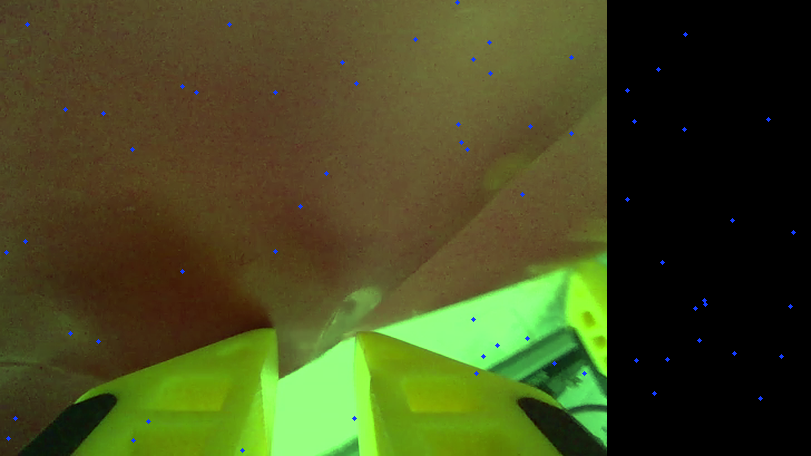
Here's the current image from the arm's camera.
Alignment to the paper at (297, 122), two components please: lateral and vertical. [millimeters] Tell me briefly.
Move 4 millimetres to the left and 44 millimetres up to align with the paper at (297, 122).
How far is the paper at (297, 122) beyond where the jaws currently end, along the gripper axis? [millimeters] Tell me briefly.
It's 21 millimetres.
